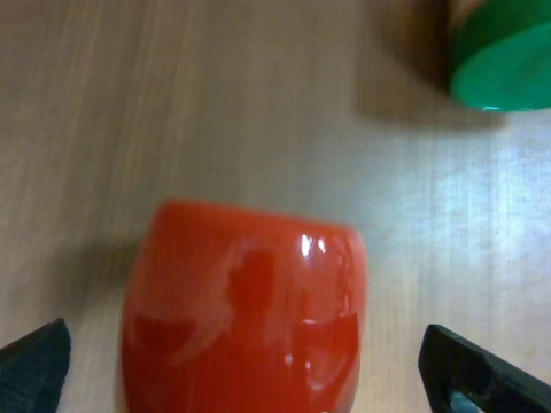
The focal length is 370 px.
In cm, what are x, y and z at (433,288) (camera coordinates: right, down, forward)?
(7.0, 3.7, 17.2)

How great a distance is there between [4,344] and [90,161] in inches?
3.03

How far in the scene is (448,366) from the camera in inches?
3.37

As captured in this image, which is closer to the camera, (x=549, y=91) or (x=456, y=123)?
(x=549, y=91)

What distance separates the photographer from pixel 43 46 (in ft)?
0.51

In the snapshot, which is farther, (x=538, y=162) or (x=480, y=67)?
(x=538, y=162)

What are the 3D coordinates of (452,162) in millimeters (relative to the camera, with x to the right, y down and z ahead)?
(86, -22, 189)

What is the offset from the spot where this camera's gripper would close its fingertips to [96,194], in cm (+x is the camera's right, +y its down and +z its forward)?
(-6.5, -3.9, 5.3)

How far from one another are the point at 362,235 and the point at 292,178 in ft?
0.13

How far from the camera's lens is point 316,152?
0.17 m

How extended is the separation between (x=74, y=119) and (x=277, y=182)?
93mm

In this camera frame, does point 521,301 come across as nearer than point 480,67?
No

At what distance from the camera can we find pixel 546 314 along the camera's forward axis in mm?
184

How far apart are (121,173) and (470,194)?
6.39 inches

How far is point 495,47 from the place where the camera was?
15.1cm

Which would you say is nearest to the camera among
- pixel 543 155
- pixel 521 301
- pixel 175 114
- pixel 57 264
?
pixel 57 264

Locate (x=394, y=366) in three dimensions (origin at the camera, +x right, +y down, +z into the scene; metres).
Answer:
(0.050, 0.068, 0.161)

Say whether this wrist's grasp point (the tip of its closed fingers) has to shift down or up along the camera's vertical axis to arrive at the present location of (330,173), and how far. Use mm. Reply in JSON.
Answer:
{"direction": "up", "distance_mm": 49}

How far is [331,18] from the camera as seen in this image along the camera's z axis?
19.1 cm

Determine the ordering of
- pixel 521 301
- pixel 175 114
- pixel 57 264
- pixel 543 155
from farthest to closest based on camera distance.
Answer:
pixel 543 155 > pixel 521 301 > pixel 175 114 > pixel 57 264

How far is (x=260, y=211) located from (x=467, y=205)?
0.342 ft

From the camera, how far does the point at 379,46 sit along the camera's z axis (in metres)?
0.19

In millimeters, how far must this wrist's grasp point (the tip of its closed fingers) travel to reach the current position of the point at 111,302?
72

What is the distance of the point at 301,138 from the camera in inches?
6.86

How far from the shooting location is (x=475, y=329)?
17.3 centimetres

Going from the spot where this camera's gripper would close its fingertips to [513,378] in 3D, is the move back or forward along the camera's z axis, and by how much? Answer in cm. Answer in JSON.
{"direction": "back", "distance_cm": 2.5}

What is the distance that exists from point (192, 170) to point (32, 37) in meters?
0.09
